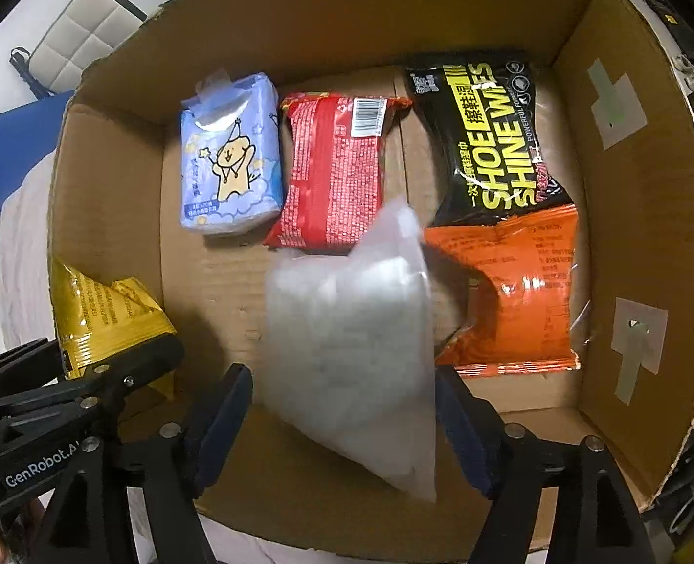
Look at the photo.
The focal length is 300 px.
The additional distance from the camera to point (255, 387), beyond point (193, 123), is 41 millimetres.
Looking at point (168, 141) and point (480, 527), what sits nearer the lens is point (480, 527).
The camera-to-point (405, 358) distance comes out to 116 millimetres.
